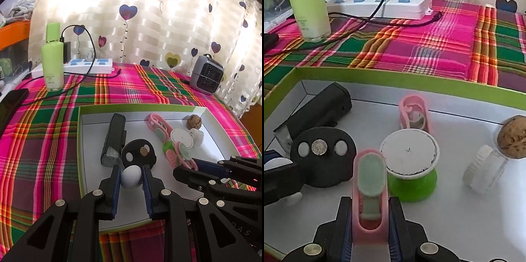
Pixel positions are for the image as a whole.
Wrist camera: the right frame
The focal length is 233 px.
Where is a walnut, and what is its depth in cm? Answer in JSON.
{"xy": [518, 138], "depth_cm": 12.8}
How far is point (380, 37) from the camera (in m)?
0.284
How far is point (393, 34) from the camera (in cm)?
28.3
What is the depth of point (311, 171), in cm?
15.1
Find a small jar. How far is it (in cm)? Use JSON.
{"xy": [482, 170], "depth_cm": 12.1}
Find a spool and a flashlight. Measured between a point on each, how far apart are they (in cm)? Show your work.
Spool: pixel (410, 164), depth ≈ 12.1 cm
Flashlight: pixel (319, 114), depth ≈ 16.9 cm
Difference across the image ≈ 6.7 cm
Depth difference = 16.9 - 12.1 = 4.8 cm
Total distance = sqrt(difference across the image^2 + depth difference^2) = sqrt(6.7^2 + 4.8^2) = 8.2 cm
